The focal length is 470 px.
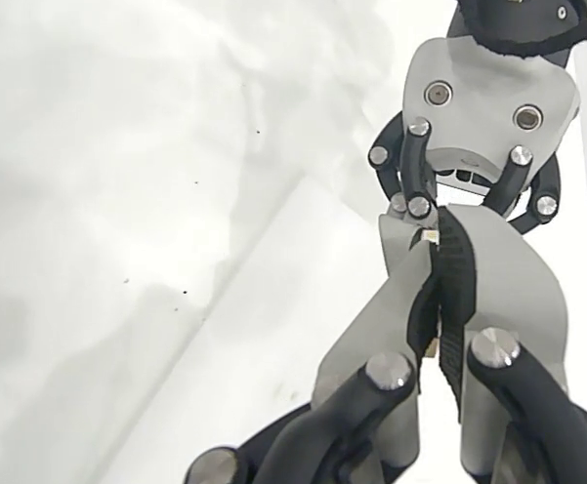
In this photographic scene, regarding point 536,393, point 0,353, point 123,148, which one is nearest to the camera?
point 536,393

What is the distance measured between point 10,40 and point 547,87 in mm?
308

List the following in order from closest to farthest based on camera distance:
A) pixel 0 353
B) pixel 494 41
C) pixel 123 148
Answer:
pixel 494 41
pixel 0 353
pixel 123 148

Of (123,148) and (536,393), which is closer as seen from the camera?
(536,393)

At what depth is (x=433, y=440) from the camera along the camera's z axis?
0.400 m

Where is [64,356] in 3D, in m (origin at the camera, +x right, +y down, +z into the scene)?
(-0.133, 0.069, 0.311)

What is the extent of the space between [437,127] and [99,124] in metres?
0.231

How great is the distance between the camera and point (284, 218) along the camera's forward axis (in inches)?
14.29

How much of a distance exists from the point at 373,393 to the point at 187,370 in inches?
10.66

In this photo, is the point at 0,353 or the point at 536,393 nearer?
the point at 536,393

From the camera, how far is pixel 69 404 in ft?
1.015

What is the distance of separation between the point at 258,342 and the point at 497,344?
0.282 m

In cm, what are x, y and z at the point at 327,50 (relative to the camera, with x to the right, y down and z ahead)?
(3.0, -15.9, 38.7)

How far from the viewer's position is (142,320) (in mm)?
327

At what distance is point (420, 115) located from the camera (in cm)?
18.2

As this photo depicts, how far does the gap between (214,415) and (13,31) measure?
26.9cm

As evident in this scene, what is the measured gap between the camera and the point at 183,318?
335 millimetres

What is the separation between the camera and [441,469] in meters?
0.401

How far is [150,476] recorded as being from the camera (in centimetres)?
31.7

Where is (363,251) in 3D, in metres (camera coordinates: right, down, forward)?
(0.061, 0.008, 0.386)

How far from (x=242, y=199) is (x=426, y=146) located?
194 millimetres

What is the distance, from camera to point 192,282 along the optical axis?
33.9cm

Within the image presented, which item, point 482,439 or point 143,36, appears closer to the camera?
point 482,439
